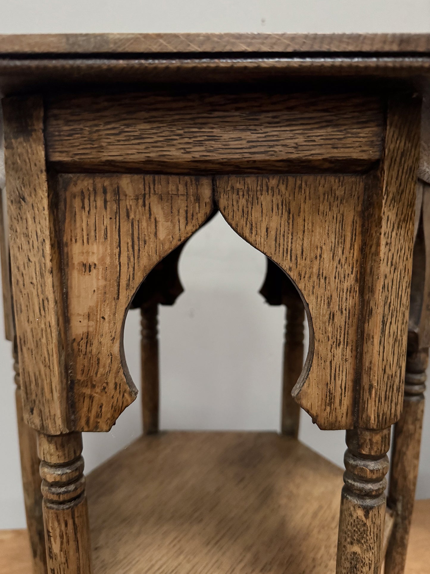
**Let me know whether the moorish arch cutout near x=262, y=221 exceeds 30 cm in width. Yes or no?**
no

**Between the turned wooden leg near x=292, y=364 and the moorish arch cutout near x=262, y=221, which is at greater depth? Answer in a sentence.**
Of the turned wooden leg near x=292, y=364 and the moorish arch cutout near x=262, y=221, the more distant from the viewpoint is the turned wooden leg.

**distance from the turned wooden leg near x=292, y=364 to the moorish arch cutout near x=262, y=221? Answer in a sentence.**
The straight-line distance between the turned wooden leg near x=292, y=364 and the moorish arch cutout near x=262, y=221 is 38.4 cm.

